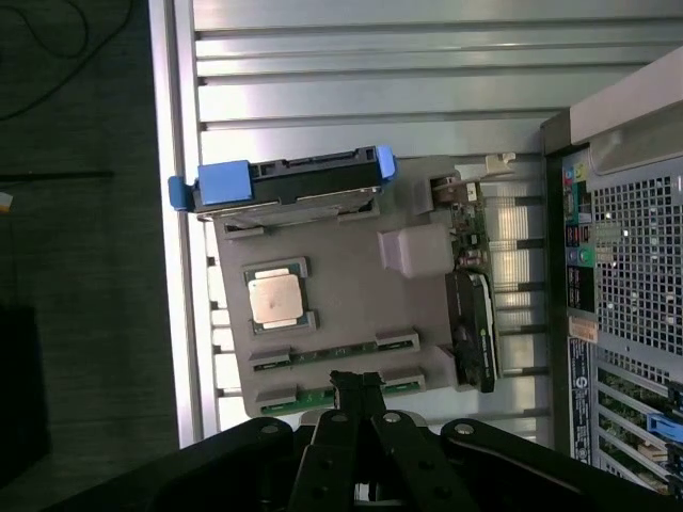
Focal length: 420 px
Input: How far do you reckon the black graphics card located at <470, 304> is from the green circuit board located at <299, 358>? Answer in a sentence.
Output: From the black graphics card located at <470, 304> to the green circuit board located at <299, 358> it is 0.148 metres.
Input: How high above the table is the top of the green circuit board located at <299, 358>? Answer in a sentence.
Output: The top of the green circuit board located at <299, 358> is 0.029 metres above the table.
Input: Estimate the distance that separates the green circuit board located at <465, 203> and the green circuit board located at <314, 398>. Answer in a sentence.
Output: From the green circuit board located at <465, 203> to the green circuit board located at <314, 398> it is 0.204 metres.
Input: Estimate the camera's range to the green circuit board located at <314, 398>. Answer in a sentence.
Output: Seen from the camera, the green circuit board located at <314, 398> lies at a depth of 0.360 metres.
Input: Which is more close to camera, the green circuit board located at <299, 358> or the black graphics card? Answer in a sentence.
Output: Of the green circuit board located at <299, 358> and the black graphics card, nearest the camera position is the black graphics card.
